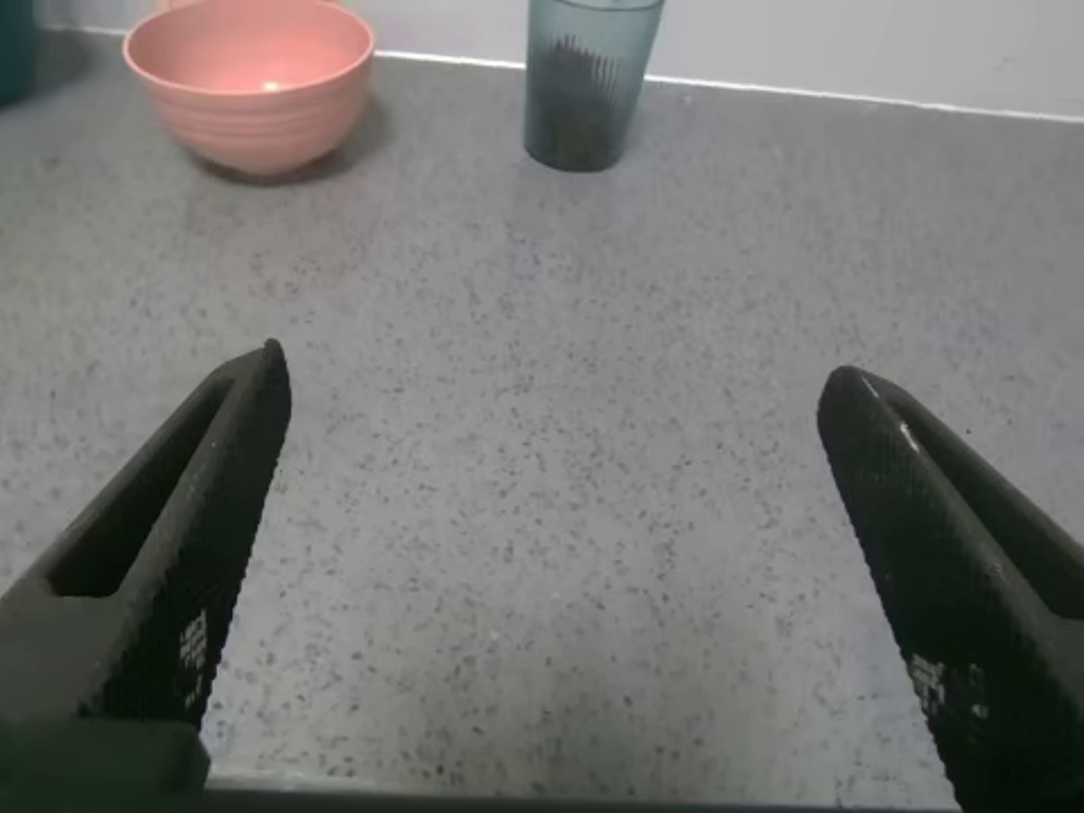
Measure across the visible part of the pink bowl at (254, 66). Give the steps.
Real size ≈ 12.2 cm
Edge pixels: (147, 88), (366, 88)
Size in pixels = 366 - 147 = 219 px
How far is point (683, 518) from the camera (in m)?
0.317
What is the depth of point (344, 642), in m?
0.270
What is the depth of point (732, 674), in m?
0.271
